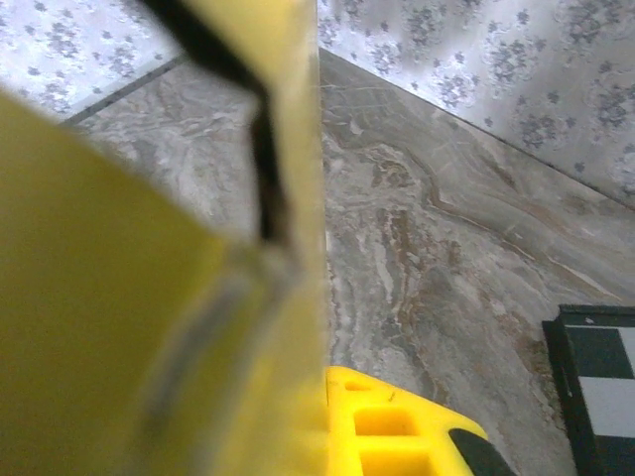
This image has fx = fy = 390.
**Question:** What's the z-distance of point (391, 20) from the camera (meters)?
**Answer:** 0.496m

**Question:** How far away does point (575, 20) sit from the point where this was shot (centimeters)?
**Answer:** 34.6cm

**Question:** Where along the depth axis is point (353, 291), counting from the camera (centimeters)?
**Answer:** 39.6cm

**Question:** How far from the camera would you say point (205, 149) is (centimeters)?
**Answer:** 53.2cm

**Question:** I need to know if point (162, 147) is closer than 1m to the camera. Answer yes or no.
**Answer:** yes

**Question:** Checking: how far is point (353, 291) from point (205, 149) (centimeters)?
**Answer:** 29.4cm

